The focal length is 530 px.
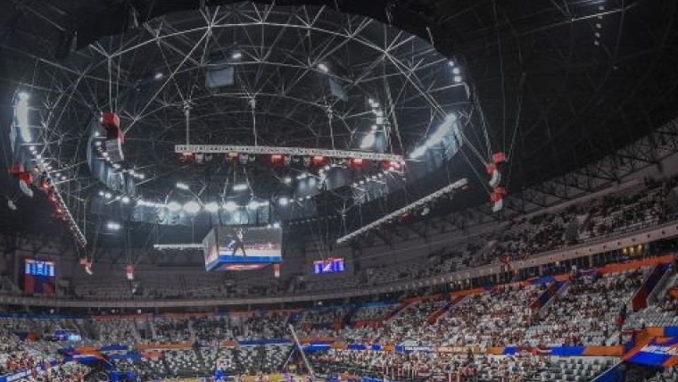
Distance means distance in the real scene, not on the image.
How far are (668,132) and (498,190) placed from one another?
71.8 feet

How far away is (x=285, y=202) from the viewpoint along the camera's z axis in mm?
58619

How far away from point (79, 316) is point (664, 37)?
5780cm

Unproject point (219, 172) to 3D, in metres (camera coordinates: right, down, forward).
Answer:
(-11.94, -1.79, 51.42)

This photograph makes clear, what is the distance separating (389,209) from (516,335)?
1862 cm

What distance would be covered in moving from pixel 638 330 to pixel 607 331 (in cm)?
316

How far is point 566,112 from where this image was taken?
34.6 m

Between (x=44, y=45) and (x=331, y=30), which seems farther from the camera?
(x=331, y=30)

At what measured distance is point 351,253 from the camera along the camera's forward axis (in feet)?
224

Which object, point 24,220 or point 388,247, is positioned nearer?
point 24,220

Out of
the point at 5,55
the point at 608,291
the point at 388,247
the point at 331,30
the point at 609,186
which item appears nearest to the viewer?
the point at 5,55

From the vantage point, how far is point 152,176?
48.0 m

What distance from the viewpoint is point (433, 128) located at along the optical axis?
3851cm

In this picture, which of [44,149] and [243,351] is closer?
[44,149]

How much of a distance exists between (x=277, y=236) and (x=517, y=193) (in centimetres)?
2357

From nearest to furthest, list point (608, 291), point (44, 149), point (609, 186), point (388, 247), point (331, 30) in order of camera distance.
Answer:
point (331, 30) → point (44, 149) → point (608, 291) → point (609, 186) → point (388, 247)

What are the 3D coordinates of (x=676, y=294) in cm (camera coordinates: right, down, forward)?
(1897, 611, 3374)

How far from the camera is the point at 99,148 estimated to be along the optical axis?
3582 centimetres

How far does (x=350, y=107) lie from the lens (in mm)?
35694

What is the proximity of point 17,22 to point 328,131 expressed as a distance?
25216 mm

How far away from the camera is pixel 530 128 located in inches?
1406

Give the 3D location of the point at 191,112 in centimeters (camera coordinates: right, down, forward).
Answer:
(-1018, -533, 3575)

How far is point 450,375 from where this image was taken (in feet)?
110
